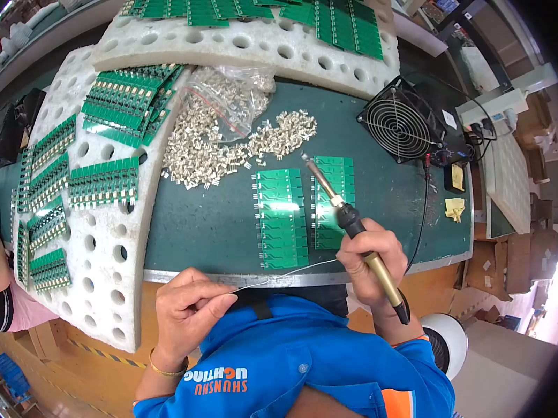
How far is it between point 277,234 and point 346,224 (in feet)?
0.431

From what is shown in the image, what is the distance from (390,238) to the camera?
6.52 inches

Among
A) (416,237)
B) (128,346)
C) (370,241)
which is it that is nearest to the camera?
(370,241)

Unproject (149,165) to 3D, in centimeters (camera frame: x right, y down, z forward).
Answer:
(-17.2, -5.9, 24.6)

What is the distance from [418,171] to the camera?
1.207 ft

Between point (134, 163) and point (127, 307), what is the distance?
0.209 m

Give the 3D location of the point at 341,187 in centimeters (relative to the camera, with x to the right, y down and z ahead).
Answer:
(9.6, -3.3, 32.0)

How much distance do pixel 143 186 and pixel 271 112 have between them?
0.221 metres

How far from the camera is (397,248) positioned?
16.8cm

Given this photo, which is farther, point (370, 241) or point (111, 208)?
point (111, 208)

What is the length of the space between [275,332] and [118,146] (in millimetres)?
360

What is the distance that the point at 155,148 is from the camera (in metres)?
0.247

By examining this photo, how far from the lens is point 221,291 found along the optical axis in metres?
0.201

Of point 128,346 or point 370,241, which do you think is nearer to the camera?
point 370,241

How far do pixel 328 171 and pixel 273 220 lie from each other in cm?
11.3

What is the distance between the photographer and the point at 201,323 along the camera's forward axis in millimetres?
186

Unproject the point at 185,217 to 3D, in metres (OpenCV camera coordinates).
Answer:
(-0.133, 0.012, 0.285)

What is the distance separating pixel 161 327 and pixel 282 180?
0.248m

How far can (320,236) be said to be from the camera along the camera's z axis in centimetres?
31.3

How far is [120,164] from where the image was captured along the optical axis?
23.5 centimetres

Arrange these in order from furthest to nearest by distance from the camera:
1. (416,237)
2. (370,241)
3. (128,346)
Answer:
(416,237) → (128,346) → (370,241)

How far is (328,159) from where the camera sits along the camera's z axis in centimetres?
32.1

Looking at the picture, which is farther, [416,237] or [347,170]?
[416,237]
